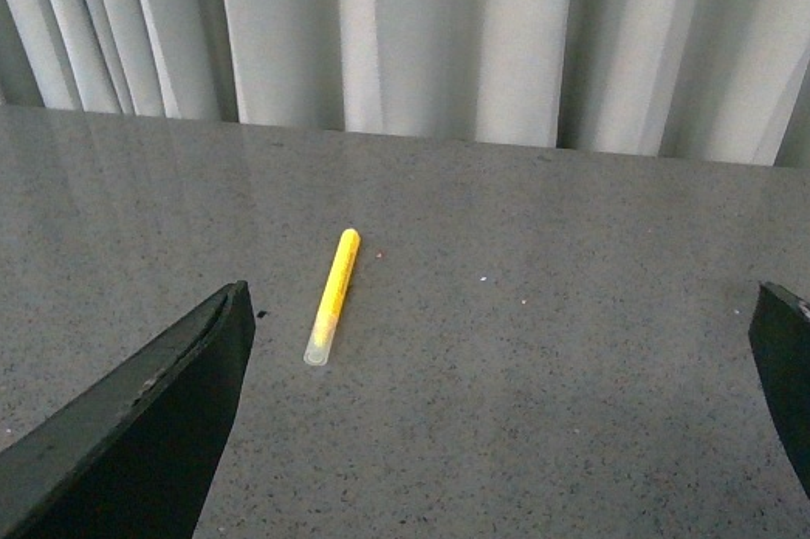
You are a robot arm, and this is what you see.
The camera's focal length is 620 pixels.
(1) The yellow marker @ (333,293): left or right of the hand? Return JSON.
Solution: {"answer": "left"}
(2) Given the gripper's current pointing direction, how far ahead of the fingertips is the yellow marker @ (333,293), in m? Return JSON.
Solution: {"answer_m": 0.265}
